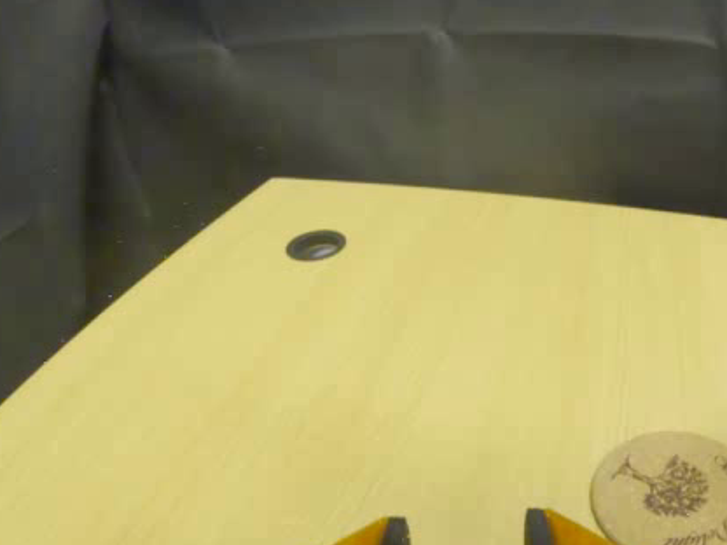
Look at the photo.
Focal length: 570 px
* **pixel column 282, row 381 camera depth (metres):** 0.414
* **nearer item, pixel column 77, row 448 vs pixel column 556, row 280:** pixel column 77, row 448
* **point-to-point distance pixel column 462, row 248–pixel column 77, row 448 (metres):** 0.396
